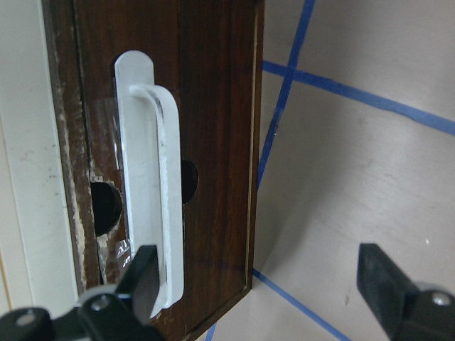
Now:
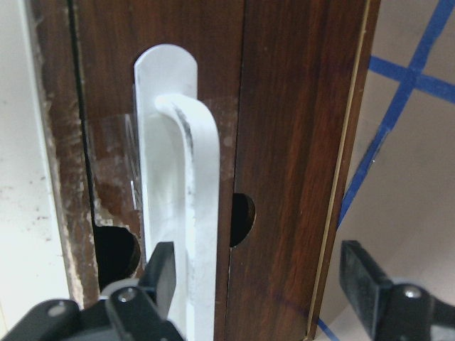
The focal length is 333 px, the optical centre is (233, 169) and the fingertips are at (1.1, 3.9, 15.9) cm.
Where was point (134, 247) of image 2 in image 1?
[115, 202]
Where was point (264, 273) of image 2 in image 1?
[209, 227]
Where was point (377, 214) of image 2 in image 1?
[283, 173]
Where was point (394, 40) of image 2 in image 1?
[275, 49]
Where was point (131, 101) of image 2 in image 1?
[112, 89]
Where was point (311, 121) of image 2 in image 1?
[229, 107]
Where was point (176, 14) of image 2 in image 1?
[137, 31]
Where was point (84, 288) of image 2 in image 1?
[85, 230]
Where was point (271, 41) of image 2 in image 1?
[197, 50]
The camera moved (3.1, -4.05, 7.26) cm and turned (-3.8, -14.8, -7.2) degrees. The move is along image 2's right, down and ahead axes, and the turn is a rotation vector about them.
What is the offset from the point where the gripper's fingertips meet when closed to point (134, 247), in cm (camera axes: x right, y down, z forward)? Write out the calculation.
Same point in image 1: (115, 202)
Lens distortion: small
With the camera's turn undone = (115, 202) rotated by (3.8, 14.8, 7.2) degrees = (204, 170)
Parallax in y = 170 - 247 = -77 px
Pixels from centre = 170 - 169 = 1 px
Depth = (focal length × move down - pixels from centre × move ahead) / parallax = (333 × (-4.05) - 1 × 7.26) / (-77) = (-1348.65 - 7.26) / (-77) = -1355.91 / (-77) = 17.6 cm
Right of the camera = (x - centre x) × depth / focal length = (134 - 233) × 17.6 / 333 = -5.2 cm
Down from the camera = (y - centre y) × depth / focal length = (247 - 169) × 17.6 / 333 = 4.1 cm
Offset = (right, down, depth) - fingertips = (-5.2, 4.1, 17.6) - (1.1, 3.9, 15.9) = (-6.3, 0.2, 1.7) cm
Between the fingers? no
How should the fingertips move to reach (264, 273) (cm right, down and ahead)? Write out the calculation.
Same point in image 1: (209, 227)
Lens distortion: small
With the camera's turn undone = (209, 227) rotated by (3.8, 14.8, 7.2) degrees = (290, 207)
Parallax in y = 207 - 273 = -66 px
Pixels from centre = 207 - 169 = 38 px
Depth = (focal length × move down - pixels from centre × move ahead) / parallax = (333 × (-4.05) - 38 × 7.26) / (-66) = (-1348.65 - 275.88) / (-66) = -1624.53 / (-66) = 24.6 cm
Right of the camera = (x - centre x) × depth / focal length = (264 - 233) × 24.6 / 333 = 2.3 cm
Down from the camera = (y - centre y) × depth / focal length = (273 - 169) × 24.6 / 333 = 7.7 cm
Offset = (right, down, depth) - fingertips = (2.3, 7.7, 24.6) - (1.1, 3.9, 15.9) = (1.2, 3.8, 8.7) cm
Between the fingers? no
